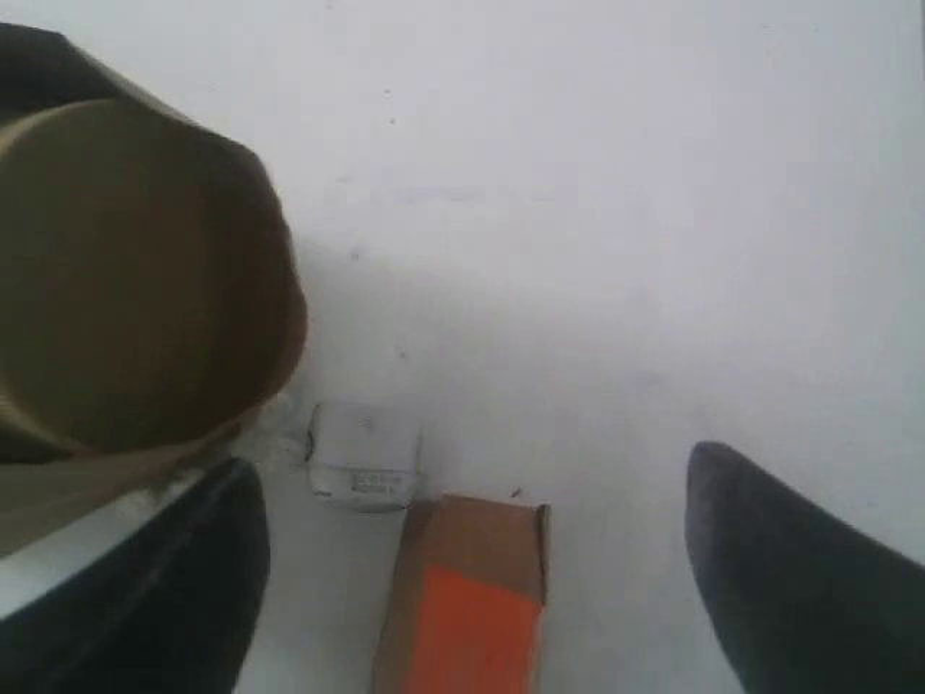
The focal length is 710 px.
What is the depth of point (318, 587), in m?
0.383
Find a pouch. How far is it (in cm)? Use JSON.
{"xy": [471, 609], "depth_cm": 26.4}
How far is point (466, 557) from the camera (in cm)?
28.4
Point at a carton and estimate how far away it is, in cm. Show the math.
Pixel: (363, 456)
Opposite edges: (309, 452), (418, 462)
Size in pixels = sqrt((418 - 309)^2 + (462 - 452)^2) = 109 px
True size ≈ 4.7 cm
Distance from the camera = focal length * true size / size in pixels = 710 * 4.7 / 109 = 30.6 cm
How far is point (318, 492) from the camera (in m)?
0.302
